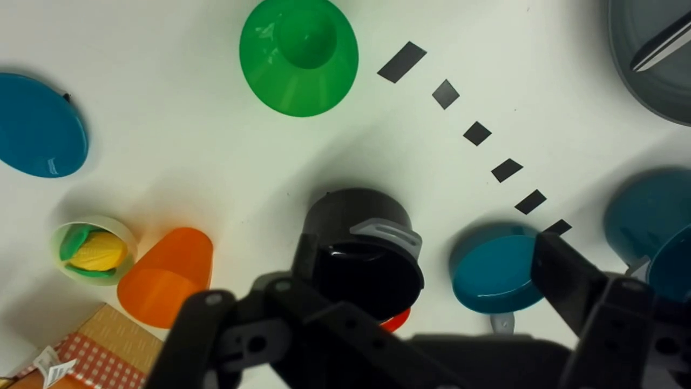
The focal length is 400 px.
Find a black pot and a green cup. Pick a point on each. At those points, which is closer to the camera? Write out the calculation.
Black pot: pixel (351, 208), depth ~ 34.3 cm
Green cup: pixel (299, 75), depth ~ 25.6 cm
Comparison: 25.6 < 34.3
Answer: green cup
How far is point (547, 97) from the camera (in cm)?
34.5
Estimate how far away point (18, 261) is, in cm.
43.2
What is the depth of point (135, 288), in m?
0.349
